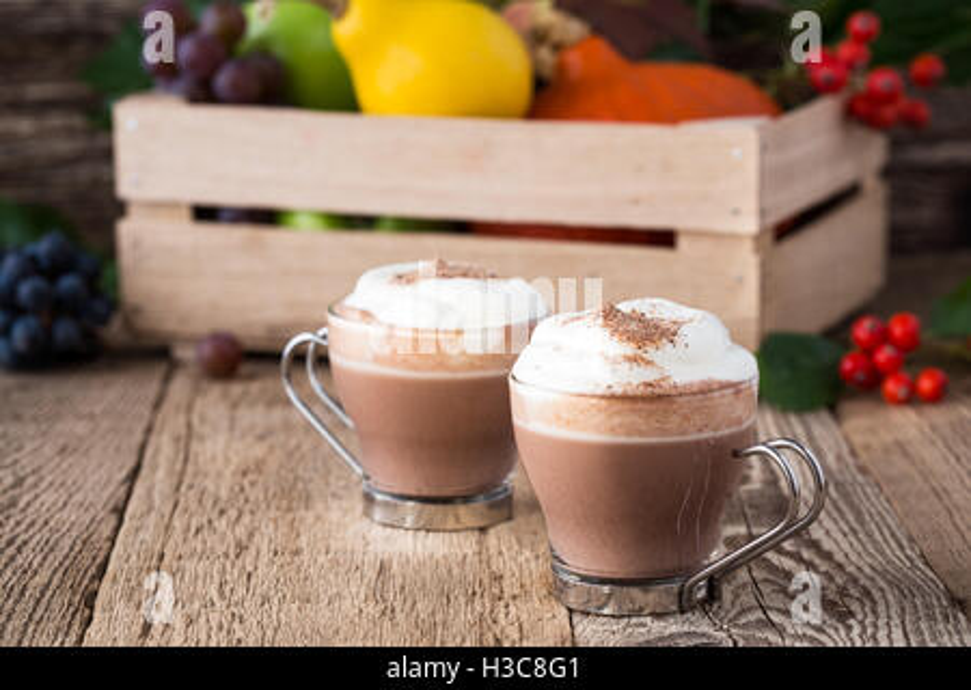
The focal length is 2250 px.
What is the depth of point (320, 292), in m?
1.14
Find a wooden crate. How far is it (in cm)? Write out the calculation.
Location: (490, 186)
Edge pixels: (128, 212), (885, 218)
Apparent size = √((885 − 128)² + (218 − 212)²) = 757 px
Real size ≈ 37.8 cm
Depth = focal length × real size / apparent size = 2250 × 37.8 / 757 = 112.4 cm
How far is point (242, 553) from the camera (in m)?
0.89
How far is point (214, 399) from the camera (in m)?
1.09
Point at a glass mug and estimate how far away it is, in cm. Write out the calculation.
Location: (648, 490)
Edge pixels: (531, 484), (823, 501)
Apparent size = √((823 − 531)² + (501 − 484)²) = 292 px
Real size ≈ 10.7 cm
Depth = focal length × real size / apparent size = 2250 × 10.7 / 292 = 82.4 cm
